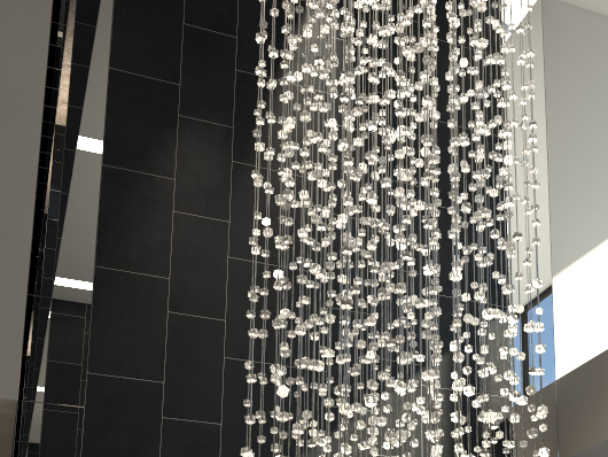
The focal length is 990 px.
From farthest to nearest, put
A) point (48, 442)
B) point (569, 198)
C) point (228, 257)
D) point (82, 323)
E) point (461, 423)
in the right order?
point (569, 198)
point (228, 257)
point (82, 323)
point (48, 442)
point (461, 423)

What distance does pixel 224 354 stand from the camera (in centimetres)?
516

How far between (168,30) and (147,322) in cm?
168

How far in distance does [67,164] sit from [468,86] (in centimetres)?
249

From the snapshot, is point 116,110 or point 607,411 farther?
point 116,110

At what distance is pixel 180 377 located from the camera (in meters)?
5.04

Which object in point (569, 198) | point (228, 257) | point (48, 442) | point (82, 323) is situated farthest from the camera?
point (569, 198)

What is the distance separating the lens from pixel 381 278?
432cm

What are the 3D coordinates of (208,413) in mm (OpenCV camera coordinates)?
(-490, 912, 4992)

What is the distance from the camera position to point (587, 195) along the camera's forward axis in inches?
251

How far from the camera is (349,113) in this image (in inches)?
160

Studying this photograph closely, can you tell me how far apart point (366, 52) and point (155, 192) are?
4.21ft

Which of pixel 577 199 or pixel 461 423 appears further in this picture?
pixel 577 199

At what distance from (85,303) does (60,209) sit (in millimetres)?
497

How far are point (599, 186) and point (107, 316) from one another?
3235mm

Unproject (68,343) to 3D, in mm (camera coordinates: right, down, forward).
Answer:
(-1137, 560, 4949)

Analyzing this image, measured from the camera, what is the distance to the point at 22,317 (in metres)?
4.94

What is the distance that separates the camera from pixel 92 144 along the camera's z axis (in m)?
5.47

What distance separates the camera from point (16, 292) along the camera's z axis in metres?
4.99

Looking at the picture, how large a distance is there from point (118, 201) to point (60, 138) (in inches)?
16.2

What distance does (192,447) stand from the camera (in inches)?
192

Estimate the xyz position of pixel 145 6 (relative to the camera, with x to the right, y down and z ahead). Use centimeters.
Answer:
(-83, -112, 594)

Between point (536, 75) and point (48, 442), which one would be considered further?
point (536, 75)
